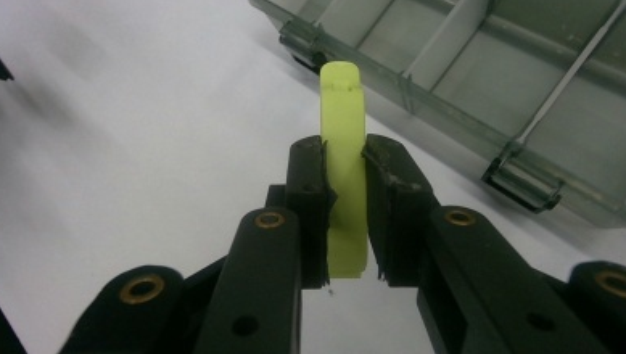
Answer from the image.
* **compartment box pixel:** (493, 69)
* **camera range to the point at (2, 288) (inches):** 10
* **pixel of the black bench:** Not visible
